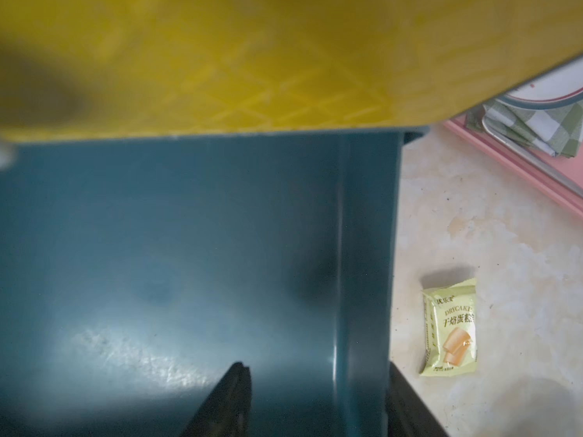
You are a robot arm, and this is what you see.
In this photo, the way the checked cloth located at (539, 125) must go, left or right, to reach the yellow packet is left.
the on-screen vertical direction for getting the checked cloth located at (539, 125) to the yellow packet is down
